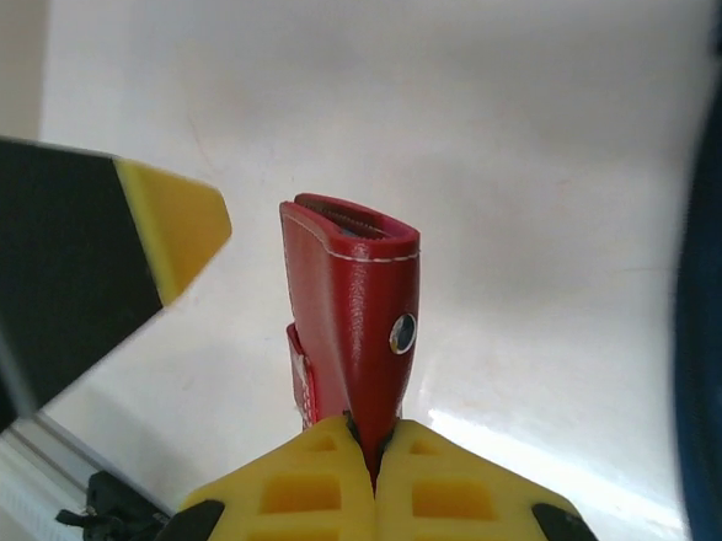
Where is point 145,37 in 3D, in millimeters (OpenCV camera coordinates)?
(-152, -165, 341)

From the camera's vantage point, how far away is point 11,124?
17.24 inches

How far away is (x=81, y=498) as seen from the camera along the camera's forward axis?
411 mm

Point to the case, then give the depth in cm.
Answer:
[348,314], 7.6 cm

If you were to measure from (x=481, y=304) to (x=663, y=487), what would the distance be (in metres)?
0.105

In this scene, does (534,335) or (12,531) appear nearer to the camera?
(534,335)

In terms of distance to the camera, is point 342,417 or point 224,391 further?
point 224,391

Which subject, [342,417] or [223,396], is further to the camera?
[223,396]

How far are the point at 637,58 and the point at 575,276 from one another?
0.299ft

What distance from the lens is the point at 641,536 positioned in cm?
19.8

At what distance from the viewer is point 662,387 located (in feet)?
0.630

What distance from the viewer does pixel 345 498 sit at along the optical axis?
0.211ft

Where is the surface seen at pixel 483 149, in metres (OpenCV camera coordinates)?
(0.058, -0.057, 0.224)

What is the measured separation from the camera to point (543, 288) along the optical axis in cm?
21.4

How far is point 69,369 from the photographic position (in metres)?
0.104

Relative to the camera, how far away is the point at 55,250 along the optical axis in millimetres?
101

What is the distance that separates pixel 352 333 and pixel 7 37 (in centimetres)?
52.2

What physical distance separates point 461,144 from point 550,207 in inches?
2.02
